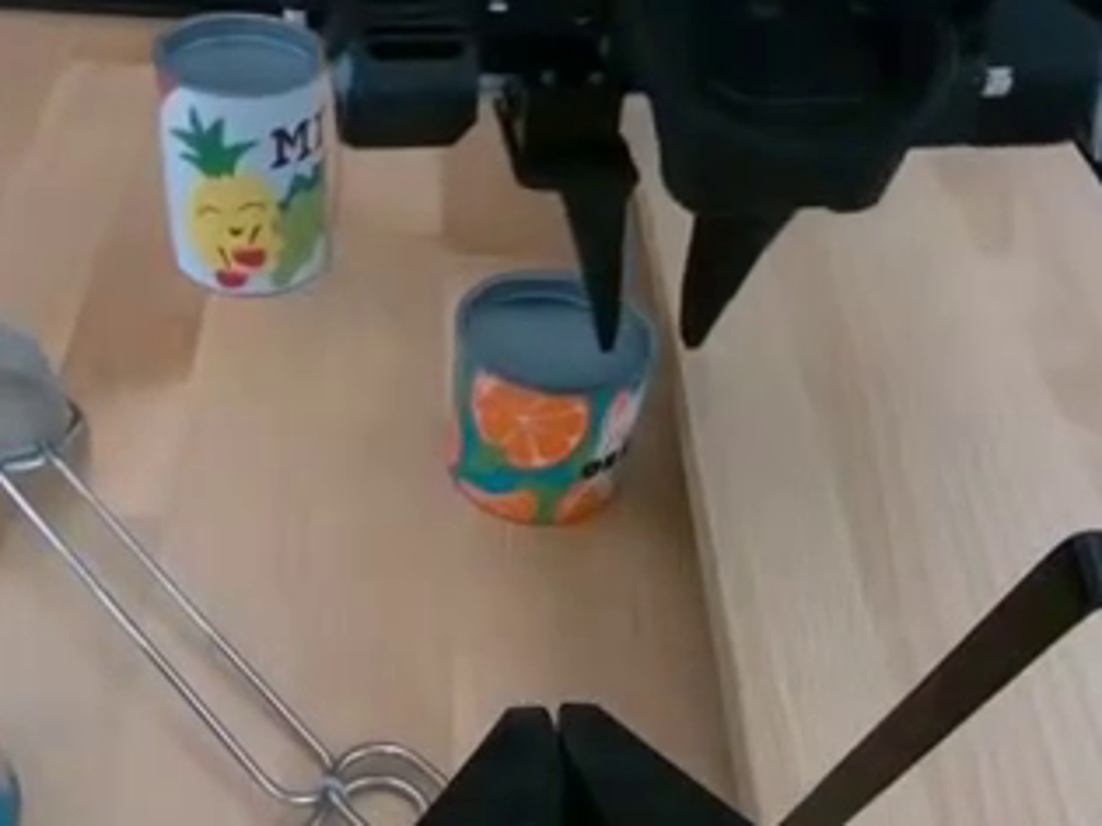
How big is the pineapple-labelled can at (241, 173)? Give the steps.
Physical size ≈ 10.3 cm
Edges: (241, 15), (241, 295)
Size in pixels = 295 - 15 = 280 px
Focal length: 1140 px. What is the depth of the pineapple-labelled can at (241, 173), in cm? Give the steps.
Depth = focal length × physical size / size in pixels = 1140 × 10.3 / 280 = 41.9 cm
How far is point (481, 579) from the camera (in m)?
0.36
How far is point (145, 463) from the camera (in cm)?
38.8
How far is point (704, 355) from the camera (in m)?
0.38
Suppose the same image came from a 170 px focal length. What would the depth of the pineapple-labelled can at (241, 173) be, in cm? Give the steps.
Depth = focal length × physical size / size in pixels = 170 × 10.3 / 280 = 6.3 cm
